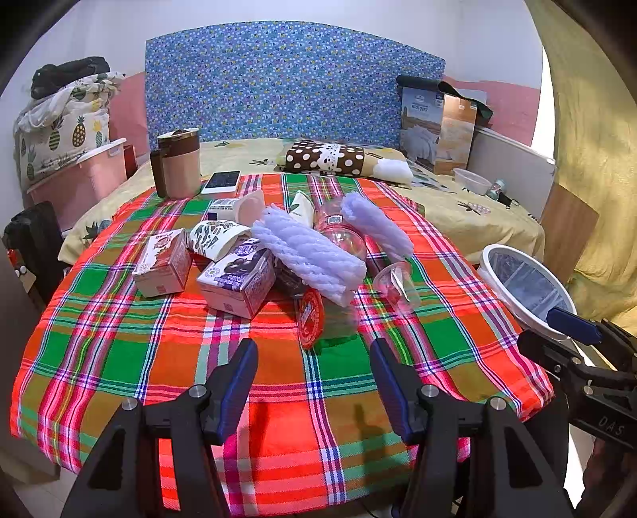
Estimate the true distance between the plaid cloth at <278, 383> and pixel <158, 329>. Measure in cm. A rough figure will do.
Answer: 12 cm
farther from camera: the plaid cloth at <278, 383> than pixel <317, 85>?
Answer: nope
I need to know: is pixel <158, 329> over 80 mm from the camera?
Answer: yep
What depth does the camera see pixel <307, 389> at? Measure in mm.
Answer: 165 mm
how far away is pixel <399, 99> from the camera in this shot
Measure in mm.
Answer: 1232 mm
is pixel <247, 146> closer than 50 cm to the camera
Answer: nope
